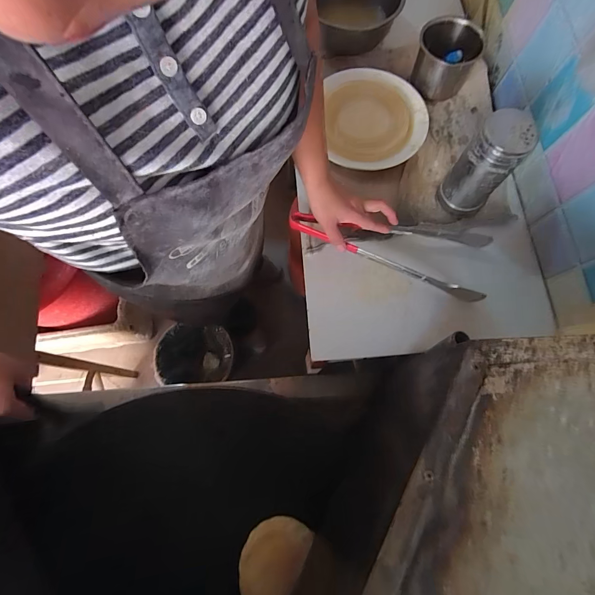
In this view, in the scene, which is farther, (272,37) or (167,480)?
(167,480)

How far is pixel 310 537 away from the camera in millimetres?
524

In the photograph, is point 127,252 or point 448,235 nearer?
point 127,252

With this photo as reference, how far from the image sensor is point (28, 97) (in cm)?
15.5

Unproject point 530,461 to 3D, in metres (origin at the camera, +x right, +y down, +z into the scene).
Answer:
(0.199, 0.140, 0.284)

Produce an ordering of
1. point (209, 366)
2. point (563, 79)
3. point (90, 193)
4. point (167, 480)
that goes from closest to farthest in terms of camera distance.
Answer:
1. point (90, 193)
2. point (563, 79)
3. point (167, 480)
4. point (209, 366)

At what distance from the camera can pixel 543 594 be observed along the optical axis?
0.253 metres

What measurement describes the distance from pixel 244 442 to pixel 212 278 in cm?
37.5

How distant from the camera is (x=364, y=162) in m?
0.643

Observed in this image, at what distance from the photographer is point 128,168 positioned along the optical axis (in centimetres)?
20.8

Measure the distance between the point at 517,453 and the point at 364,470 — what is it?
336 millimetres

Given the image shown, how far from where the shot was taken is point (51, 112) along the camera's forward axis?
164 mm

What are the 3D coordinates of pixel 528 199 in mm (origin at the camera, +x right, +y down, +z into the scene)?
(417, -178, 601)

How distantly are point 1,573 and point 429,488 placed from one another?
587 millimetres

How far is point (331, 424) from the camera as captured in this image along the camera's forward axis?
0.653 meters

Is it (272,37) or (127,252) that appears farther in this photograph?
(127,252)

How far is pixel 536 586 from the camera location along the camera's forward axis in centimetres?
25.5

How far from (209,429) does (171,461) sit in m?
0.090

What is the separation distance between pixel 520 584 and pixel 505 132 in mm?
509

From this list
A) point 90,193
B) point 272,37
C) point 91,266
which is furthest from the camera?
point 91,266

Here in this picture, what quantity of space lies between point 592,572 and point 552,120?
606 mm

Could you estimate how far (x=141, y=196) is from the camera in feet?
0.733

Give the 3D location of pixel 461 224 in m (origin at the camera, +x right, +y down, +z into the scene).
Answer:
(0.291, -0.129, 0.589)
